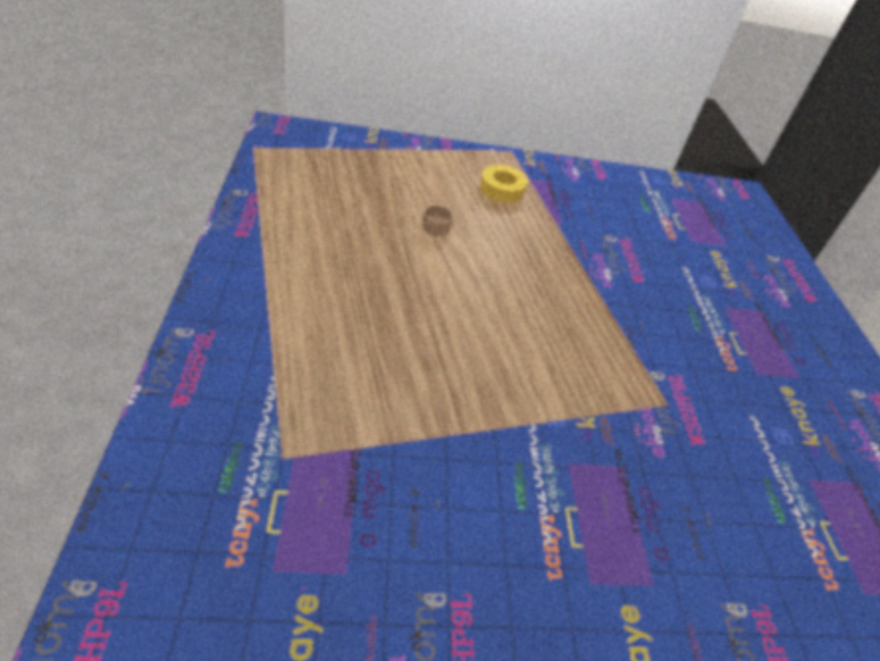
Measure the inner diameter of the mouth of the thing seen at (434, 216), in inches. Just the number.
1.2
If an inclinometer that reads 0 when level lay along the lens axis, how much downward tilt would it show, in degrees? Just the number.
45
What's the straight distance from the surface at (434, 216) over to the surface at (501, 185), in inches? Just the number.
4.2
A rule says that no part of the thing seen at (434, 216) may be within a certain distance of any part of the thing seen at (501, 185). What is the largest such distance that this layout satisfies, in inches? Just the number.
3.3
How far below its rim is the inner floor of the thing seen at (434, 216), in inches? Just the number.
0.6
